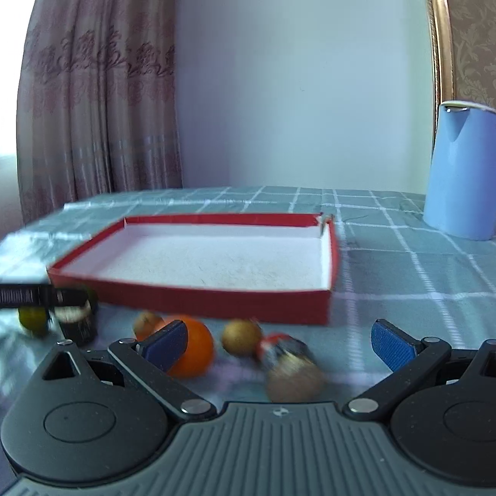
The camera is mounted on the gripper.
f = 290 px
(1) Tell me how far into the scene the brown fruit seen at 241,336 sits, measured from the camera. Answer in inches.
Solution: 7.6in
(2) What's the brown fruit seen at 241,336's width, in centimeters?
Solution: 2.8cm
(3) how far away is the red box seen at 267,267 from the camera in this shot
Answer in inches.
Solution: 12.8in
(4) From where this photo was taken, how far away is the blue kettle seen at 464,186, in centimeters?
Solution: 39.1cm
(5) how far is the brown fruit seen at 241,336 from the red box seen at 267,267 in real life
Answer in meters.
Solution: 0.140m
